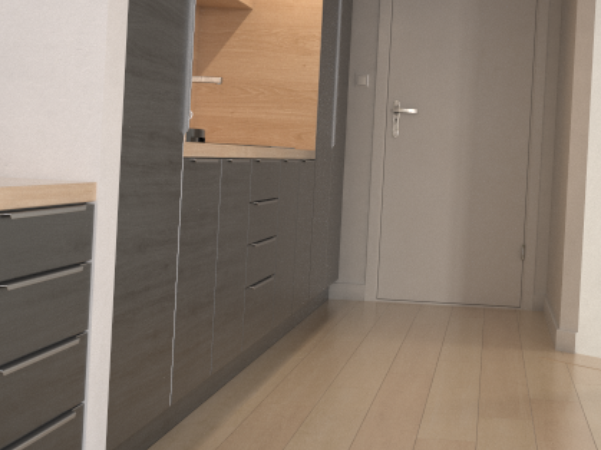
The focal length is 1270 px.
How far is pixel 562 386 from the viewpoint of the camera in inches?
189

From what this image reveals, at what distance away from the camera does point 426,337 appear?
5963mm

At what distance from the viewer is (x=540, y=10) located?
7.13 metres

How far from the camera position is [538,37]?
7.14 metres

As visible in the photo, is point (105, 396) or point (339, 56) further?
point (339, 56)

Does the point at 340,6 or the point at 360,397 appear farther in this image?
the point at 340,6

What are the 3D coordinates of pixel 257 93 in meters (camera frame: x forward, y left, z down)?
(6.16, 0.20, -0.63)

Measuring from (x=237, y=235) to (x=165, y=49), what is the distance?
1.19 m

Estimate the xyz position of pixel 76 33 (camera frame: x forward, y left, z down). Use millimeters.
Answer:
(2820, 483, -418)

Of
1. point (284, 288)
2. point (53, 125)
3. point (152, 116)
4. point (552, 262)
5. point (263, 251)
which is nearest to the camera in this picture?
point (53, 125)

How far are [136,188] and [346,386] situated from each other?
174cm

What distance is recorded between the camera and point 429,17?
723cm

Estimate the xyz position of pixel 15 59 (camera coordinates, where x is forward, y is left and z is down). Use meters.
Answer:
(2.84, 0.62, -0.36)

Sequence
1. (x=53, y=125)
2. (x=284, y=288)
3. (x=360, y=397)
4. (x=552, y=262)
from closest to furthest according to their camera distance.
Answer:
(x=53, y=125)
(x=360, y=397)
(x=284, y=288)
(x=552, y=262)

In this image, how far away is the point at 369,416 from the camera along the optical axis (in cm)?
412

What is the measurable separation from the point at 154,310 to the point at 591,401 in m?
1.85

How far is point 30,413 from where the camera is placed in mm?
2526

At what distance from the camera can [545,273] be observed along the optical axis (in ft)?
23.6

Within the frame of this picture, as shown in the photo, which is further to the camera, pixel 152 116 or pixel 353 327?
pixel 353 327

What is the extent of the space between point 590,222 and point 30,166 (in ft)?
11.0

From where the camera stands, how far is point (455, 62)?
23.7 ft

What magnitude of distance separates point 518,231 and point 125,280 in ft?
14.6

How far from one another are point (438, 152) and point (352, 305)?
3.33 ft
